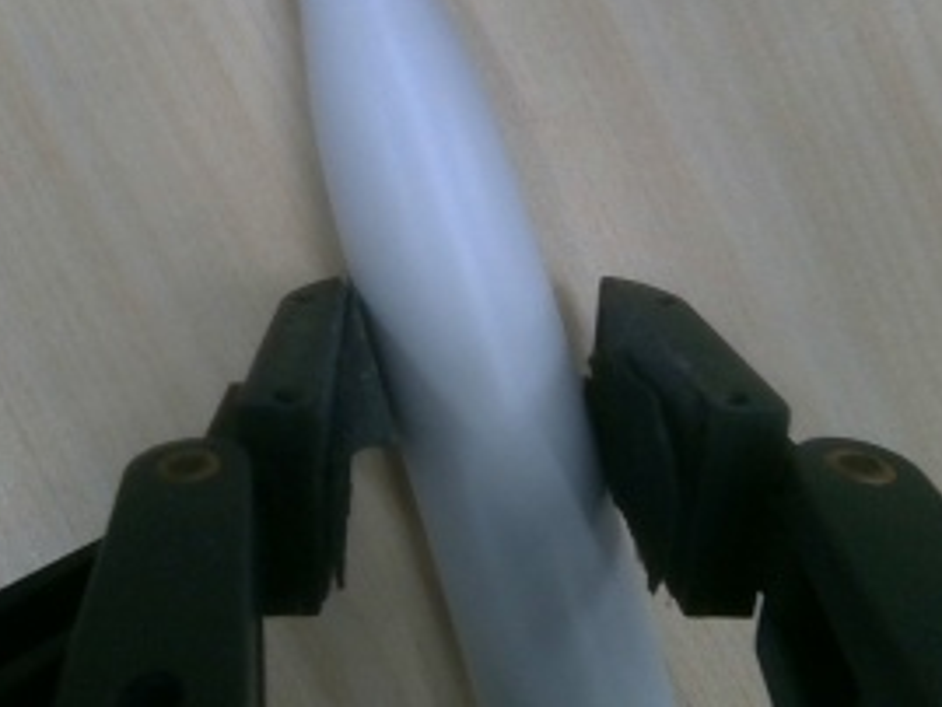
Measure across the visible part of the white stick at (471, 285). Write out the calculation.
Physical size ≈ 2.1 cm
Opposite edges: (371, 316), (542, 264)
Size in pixels = √((542 - 371)² + (316 - 264)²) = 179 px
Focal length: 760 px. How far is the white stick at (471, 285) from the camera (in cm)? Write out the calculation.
Distance from the camera = focal length × physical size / size in pixels = 760 × 2.1 / 179 = 8.9 cm
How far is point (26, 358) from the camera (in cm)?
11.0
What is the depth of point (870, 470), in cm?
6.5
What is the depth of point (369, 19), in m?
0.09
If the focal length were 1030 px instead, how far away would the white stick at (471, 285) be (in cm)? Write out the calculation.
Distance from the camera = focal length × physical size / size in pixels = 1030 × 2.1 / 179 = 12.1 cm
